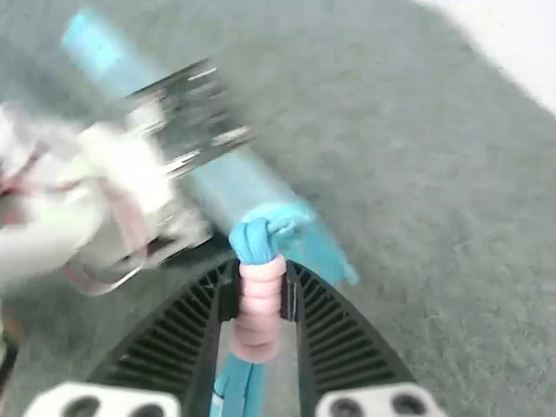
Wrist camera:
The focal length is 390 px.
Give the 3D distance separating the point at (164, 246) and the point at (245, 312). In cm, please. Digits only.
9.7
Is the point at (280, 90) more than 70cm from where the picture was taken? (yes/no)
No.
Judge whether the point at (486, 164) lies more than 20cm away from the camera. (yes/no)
Yes.
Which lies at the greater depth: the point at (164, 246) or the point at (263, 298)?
point at (164, 246)
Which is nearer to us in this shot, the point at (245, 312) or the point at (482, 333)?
point at (245, 312)
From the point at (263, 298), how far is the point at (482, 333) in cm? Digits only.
29.0
